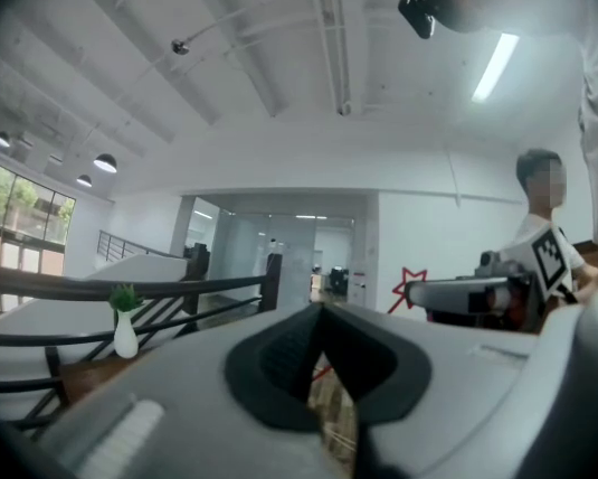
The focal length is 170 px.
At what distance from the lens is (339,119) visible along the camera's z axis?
2202 mm

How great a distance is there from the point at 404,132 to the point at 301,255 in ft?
11.404

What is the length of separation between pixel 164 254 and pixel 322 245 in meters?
3.726

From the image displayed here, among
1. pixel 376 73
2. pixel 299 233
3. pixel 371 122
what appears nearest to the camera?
pixel 376 73

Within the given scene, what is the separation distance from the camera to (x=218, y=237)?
185.85 inches

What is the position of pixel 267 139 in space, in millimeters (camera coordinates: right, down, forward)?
(-548, -1646, 2498)

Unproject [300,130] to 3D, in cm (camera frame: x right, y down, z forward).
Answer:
(-0.8, -173.2, 235.8)

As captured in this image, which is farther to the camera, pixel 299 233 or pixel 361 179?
pixel 299 233

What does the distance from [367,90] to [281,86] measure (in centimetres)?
134.0

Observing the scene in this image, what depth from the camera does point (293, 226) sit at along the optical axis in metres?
4.497

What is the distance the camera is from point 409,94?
5.190ft

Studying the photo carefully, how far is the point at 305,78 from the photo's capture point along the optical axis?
6.017 ft

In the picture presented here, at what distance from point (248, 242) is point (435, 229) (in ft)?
14.405

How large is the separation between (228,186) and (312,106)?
1948 mm

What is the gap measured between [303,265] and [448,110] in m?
4.373

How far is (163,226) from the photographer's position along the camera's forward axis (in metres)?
3.290

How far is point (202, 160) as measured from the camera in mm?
2868

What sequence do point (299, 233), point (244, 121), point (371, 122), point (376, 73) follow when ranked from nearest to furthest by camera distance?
point (376, 73), point (371, 122), point (244, 121), point (299, 233)

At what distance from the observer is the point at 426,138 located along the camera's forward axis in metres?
1.791

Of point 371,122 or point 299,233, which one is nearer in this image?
point 371,122

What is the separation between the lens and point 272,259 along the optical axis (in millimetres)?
2217

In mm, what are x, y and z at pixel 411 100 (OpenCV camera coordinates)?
(1636, -2024, 1656)

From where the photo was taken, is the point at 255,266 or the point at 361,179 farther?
the point at 255,266
